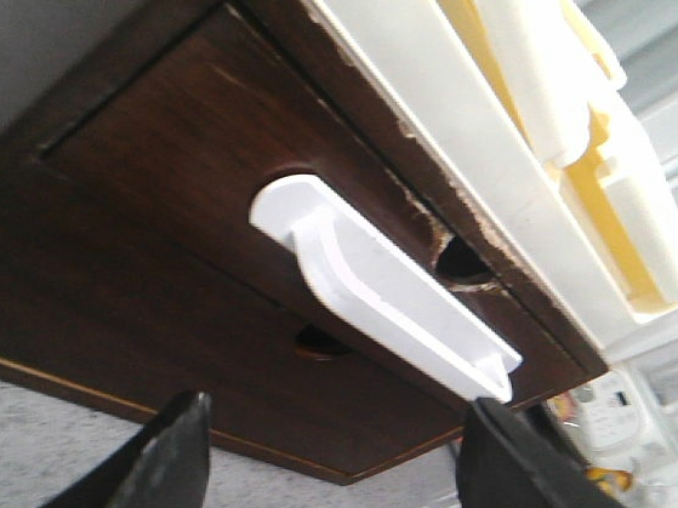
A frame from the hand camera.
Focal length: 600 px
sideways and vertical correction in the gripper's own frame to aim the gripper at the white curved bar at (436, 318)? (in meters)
0.047m right, 0.049m down.
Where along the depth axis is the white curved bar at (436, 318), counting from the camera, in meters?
0.280m.
